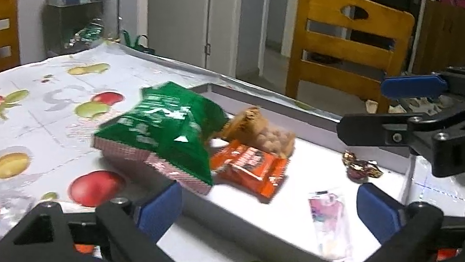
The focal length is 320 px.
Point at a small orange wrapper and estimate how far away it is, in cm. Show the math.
Position in the image: (254, 169)
Edge pixels: (217, 152), (281, 181)
Size in the image = √((281 - 217)² + (181 - 152)²) = 70 px
True size ≈ 7.0 cm
Distance = focal length · true size / size in the image = 320 · 7.0 / 70 = 32.0 cm
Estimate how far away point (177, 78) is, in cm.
54.9
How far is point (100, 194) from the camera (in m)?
0.28
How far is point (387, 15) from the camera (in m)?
1.01
